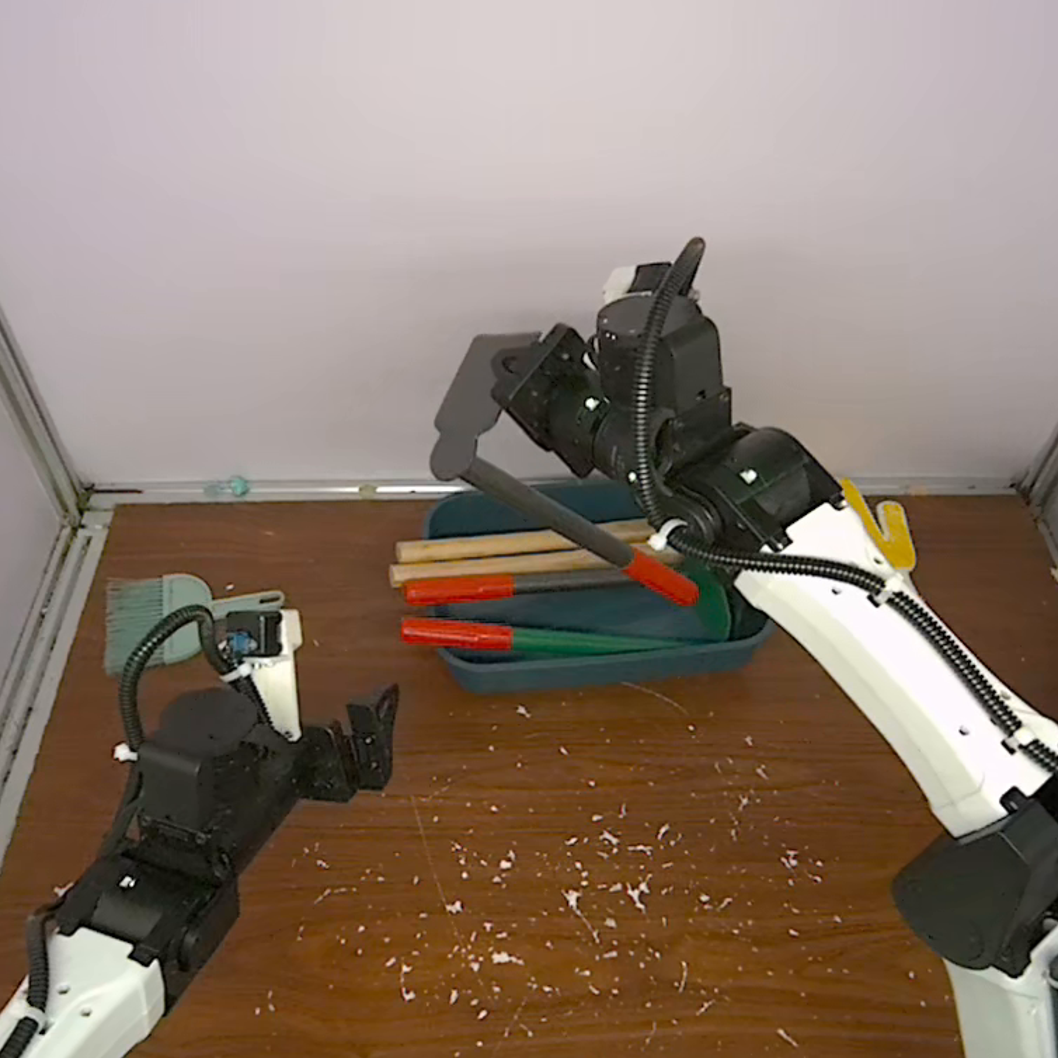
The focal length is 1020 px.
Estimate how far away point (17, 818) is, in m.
0.977
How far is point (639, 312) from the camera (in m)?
0.568
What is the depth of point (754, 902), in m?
0.910
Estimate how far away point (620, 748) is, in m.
1.011
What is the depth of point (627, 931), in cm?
89.1
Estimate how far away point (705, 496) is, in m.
0.555
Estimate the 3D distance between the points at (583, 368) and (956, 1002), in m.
0.454
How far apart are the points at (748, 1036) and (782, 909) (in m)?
0.117
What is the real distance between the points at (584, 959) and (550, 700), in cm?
26.3
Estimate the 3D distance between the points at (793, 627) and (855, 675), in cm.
4.2
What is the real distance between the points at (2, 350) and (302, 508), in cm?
36.5
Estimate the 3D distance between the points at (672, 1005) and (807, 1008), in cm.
11.2
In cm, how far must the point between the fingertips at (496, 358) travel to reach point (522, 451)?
8.5
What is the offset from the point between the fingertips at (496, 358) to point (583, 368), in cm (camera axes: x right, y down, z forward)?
5.7, 2.5, -8.6
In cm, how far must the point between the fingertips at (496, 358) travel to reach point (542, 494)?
12.4
